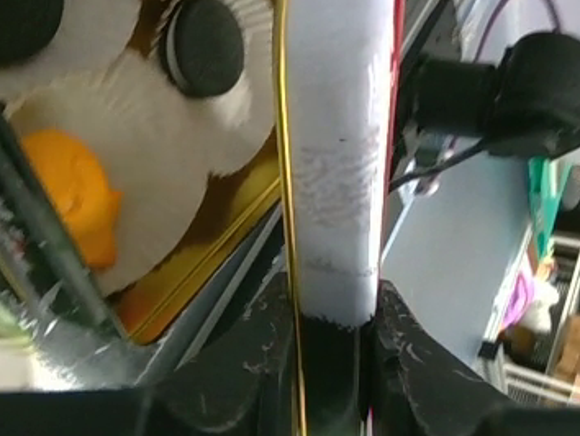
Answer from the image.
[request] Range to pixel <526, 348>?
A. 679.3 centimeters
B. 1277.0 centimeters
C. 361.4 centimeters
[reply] C
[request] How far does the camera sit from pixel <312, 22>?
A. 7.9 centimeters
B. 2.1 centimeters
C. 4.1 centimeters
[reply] A
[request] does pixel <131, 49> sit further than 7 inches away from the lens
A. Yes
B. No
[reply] A
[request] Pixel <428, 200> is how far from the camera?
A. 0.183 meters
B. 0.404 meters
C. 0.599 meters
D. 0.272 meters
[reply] C
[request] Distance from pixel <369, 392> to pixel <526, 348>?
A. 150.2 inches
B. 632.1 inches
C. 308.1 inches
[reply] A
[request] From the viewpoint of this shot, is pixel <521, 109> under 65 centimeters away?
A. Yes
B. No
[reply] A
